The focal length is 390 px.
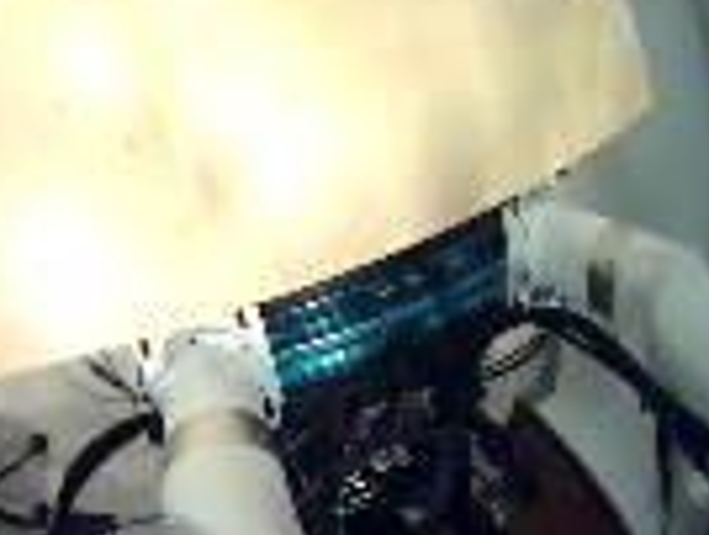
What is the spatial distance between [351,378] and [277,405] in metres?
0.11

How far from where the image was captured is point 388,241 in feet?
1.39

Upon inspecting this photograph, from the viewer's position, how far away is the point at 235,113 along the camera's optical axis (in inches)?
12.70

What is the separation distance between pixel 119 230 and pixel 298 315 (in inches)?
9.22

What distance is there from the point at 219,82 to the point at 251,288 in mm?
185

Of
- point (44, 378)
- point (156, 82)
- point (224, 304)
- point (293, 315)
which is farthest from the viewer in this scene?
point (44, 378)

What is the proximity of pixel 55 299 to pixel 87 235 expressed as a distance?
72 millimetres

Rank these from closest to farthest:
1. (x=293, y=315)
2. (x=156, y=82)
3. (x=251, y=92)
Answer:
(x=156, y=82) → (x=251, y=92) → (x=293, y=315)

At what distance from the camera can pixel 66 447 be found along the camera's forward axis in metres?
1.06

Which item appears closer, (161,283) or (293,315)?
(161,283)

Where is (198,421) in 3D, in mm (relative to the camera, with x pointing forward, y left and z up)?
(309, 113, -128)

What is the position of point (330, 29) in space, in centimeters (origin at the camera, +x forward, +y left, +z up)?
(34.4, -0.1, 20.2)

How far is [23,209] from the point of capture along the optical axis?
0.25 metres

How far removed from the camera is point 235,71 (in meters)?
0.31

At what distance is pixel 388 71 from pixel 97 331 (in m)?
0.36

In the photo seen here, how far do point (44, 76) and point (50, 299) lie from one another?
0.688 ft

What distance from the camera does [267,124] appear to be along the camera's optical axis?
33.8 cm

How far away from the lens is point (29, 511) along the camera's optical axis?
3.512 feet

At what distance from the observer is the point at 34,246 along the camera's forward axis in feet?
0.88

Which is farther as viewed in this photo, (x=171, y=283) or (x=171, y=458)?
(x=171, y=283)

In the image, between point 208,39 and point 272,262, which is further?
point 272,262

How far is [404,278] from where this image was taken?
0.52m

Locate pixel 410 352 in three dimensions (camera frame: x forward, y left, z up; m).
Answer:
(0.552, -0.074, -0.102)
